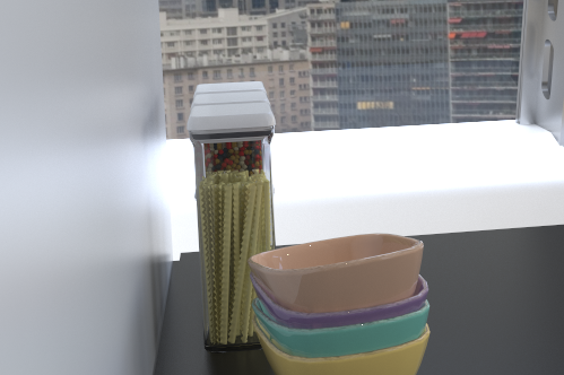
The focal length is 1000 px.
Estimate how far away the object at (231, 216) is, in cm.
146.9
